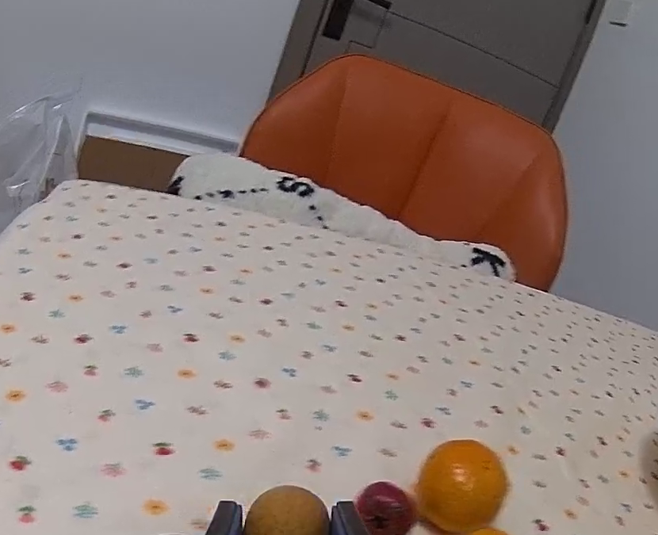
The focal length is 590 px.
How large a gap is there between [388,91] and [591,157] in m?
1.01

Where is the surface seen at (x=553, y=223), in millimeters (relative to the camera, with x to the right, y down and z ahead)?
(308, -70, 774)

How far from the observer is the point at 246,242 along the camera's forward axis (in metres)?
0.43

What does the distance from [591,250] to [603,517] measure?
1.41 m

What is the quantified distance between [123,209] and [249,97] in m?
1.30

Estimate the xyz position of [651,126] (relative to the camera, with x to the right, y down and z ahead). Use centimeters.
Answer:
(86.0, -41.3, 139.1)

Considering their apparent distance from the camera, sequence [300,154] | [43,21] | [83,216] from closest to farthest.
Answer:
1. [83,216]
2. [300,154]
3. [43,21]

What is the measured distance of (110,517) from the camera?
0.17 meters

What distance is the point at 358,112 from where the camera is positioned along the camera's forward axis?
86.1 centimetres

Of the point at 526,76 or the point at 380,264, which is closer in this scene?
the point at 380,264

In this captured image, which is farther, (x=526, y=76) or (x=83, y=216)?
(x=526, y=76)

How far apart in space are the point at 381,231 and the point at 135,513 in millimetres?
632

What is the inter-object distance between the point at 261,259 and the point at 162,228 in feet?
0.24

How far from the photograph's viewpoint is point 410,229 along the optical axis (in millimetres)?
809

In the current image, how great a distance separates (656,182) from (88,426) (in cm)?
150.1

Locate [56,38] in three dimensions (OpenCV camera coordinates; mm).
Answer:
(-734, -673, 1440)

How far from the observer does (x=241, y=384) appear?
0.889 feet

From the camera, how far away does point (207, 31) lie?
153.2cm

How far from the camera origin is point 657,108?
54.04 inches

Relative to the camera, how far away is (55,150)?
4.460 ft

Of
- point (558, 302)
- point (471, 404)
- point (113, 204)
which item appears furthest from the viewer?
point (558, 302)

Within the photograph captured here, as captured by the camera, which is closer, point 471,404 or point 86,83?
point 471,404

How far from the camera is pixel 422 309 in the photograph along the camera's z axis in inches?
16.90
